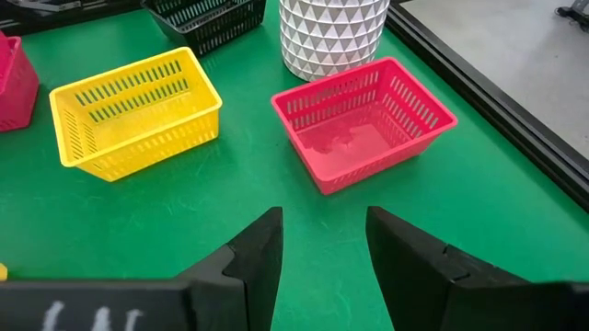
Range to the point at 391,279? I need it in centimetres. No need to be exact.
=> 8 cm
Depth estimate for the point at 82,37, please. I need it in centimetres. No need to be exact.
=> 45 cm
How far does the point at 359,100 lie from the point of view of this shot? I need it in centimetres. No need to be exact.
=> 35 cm
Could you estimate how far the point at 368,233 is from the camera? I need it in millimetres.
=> 104 mm
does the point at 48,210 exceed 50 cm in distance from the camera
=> Nope
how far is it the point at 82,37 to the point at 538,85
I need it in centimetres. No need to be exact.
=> 189 cm
